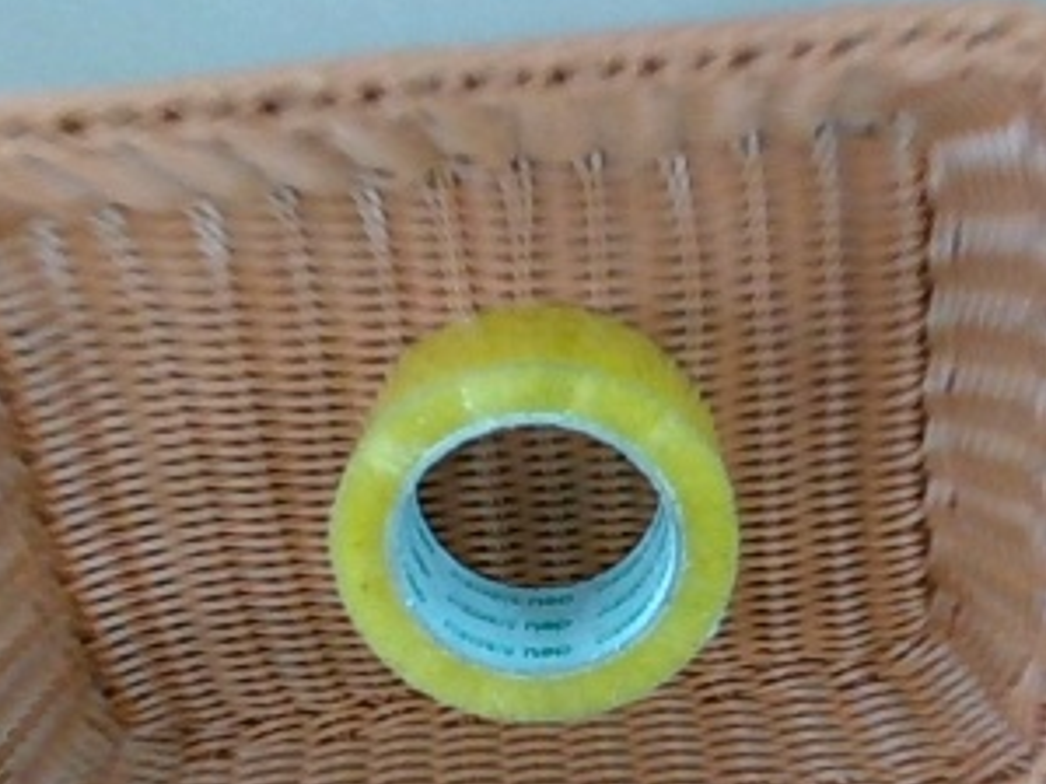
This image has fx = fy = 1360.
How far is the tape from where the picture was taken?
~395 mm.
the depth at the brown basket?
~391 mm.
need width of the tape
~107 mm.
